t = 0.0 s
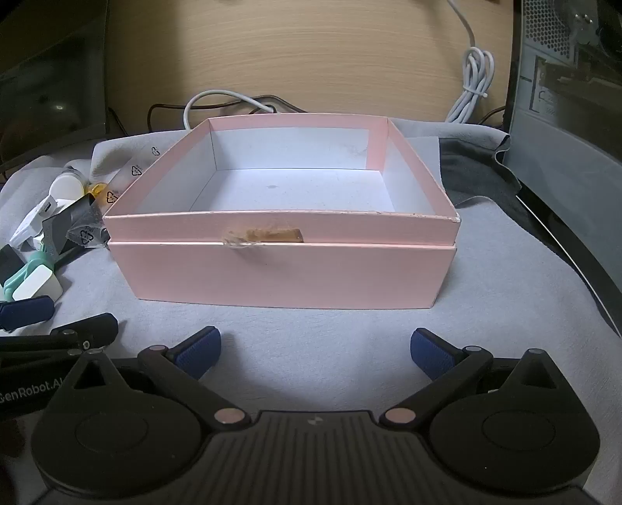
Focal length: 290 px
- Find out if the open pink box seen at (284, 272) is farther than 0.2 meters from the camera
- no
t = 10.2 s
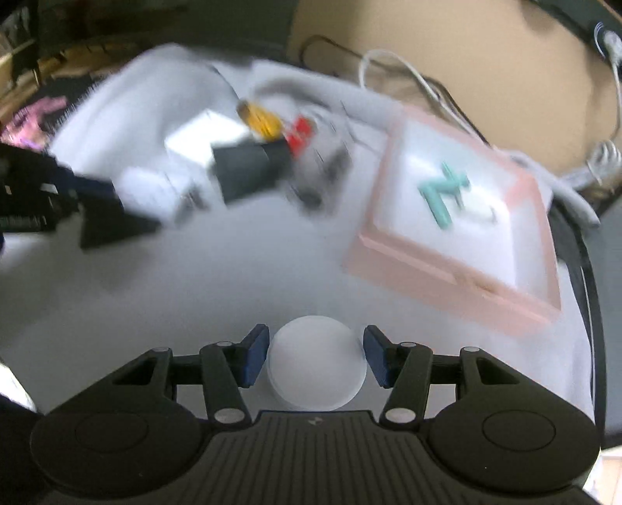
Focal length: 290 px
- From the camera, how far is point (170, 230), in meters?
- roughly 0.228 meters
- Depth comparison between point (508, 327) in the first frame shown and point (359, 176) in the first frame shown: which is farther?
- point (359, 176) in the first frame shown
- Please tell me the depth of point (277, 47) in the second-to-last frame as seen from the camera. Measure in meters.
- roughly 0.325 meters
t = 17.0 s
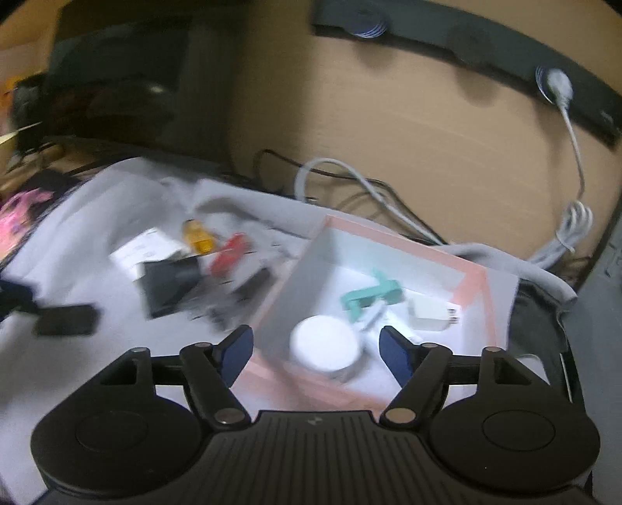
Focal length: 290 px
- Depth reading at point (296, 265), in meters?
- roughly 0.254 meters
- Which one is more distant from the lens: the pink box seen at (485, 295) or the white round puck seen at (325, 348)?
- the pink box
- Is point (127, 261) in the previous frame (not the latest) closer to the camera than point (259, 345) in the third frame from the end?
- no
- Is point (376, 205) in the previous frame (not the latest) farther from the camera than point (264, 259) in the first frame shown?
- yes
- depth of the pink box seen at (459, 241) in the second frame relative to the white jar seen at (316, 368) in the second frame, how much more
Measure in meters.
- roughly 0.151 meters
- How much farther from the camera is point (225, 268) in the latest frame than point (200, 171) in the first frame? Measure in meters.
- 0.055 meters
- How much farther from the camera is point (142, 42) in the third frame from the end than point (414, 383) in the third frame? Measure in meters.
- 0.237 meters
